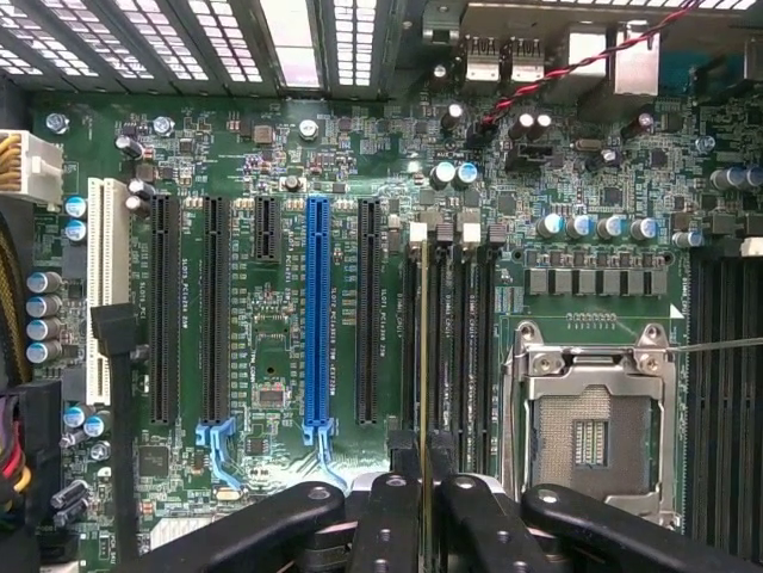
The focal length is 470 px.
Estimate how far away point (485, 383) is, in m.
0.196
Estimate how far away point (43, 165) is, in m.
0.172
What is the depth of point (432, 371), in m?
0.194
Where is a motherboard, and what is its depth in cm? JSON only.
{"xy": [274, 156], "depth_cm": 19.3}
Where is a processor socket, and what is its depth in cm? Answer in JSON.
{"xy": [591, 436], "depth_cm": 20.0}
